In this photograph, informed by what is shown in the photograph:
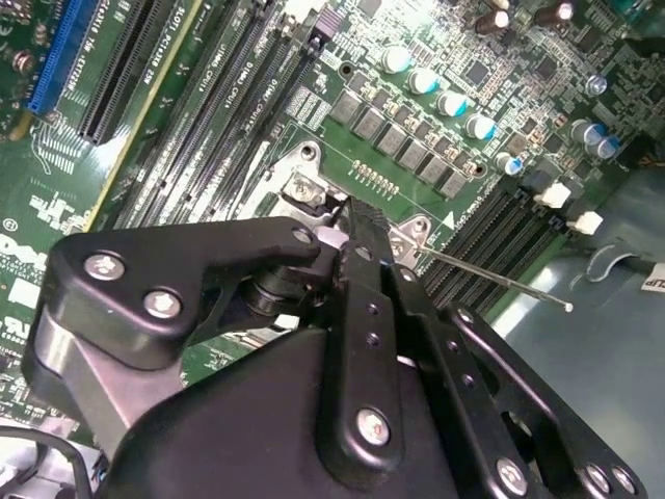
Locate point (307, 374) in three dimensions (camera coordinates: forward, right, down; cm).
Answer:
(7.8, -0.5, 2.4)

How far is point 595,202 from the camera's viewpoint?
0.18m

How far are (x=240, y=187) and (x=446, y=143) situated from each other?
0.271 ft

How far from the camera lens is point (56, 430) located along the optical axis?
206mm

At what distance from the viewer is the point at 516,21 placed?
14.6 cm

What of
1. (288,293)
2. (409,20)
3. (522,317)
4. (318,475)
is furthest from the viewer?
(522,317)

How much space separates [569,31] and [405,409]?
0.15 metres

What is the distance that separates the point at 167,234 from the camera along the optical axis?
8.7 centimetres

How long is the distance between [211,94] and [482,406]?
13.0 centimetres

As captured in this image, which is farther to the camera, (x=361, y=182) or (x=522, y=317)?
(x=522, y=317)

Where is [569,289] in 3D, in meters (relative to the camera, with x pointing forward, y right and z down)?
(0.180, 0.105, 0.019)

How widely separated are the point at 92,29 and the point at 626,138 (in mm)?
206

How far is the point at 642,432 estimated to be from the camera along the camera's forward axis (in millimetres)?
128

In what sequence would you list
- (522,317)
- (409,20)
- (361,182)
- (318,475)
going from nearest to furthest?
(318,475), (409,20), (361,182), (522,317)

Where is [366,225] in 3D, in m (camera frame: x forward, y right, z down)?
(0.150, 0.013, -0.008)

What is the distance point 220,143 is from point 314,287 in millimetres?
72

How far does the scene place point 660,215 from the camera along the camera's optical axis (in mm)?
156

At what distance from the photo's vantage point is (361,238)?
5.42 inches

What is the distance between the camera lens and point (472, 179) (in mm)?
169

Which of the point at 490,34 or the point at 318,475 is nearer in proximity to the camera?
the point at 318,475

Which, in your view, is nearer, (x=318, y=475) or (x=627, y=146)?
(x=318, y=475)

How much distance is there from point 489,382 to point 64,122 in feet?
0.55

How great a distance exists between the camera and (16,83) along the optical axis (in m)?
0.12
